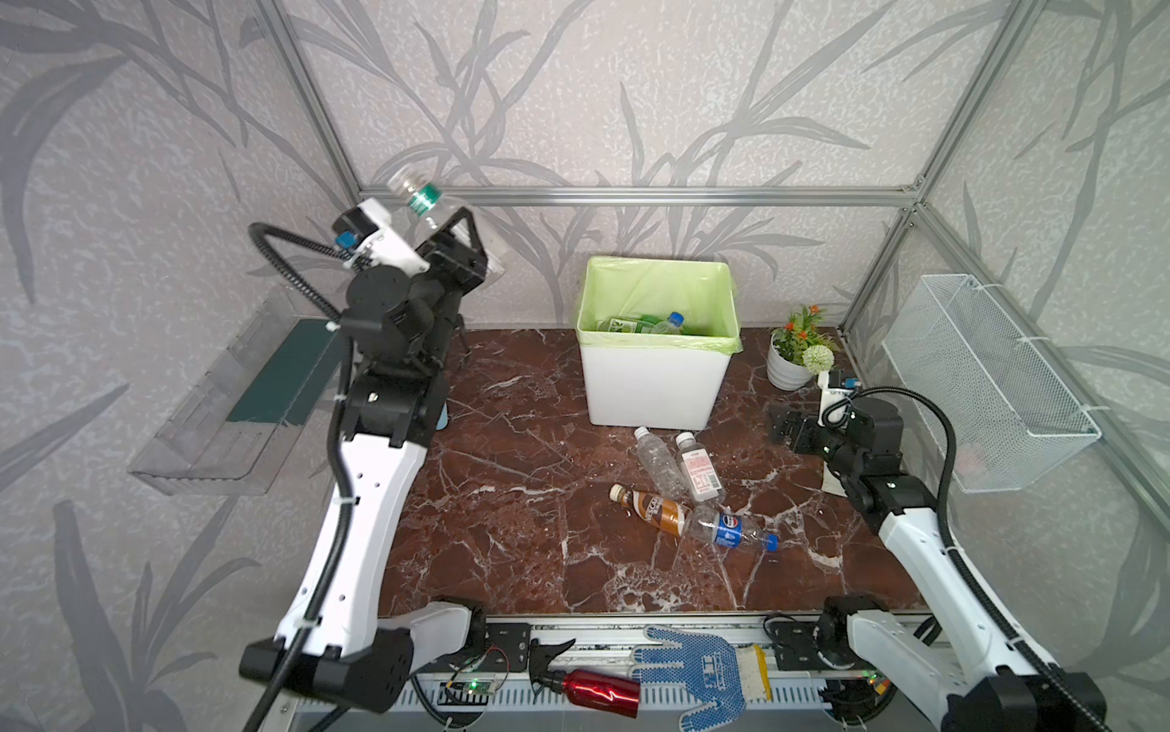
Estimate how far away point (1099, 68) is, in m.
0.64
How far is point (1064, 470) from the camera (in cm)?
68.2
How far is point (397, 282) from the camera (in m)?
0.41
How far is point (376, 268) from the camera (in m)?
0.42
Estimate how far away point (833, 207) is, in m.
1.02
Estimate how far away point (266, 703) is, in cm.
34.1
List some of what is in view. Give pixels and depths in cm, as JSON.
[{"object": "green circuit board", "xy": [465, 693], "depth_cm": 73.0}, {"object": "yellow sponge pad", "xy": [754, 663], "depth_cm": 73.0}, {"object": "blue dotted knit glove", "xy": [710, 666], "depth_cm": 72.6}, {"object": "clear bottle white cap", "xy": [665, 471], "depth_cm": 95.9}, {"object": "pepsi bottle blue cap", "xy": [718, 528], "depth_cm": 82.9}, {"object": "red metal flask", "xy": [620, 695], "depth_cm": 67.0}]
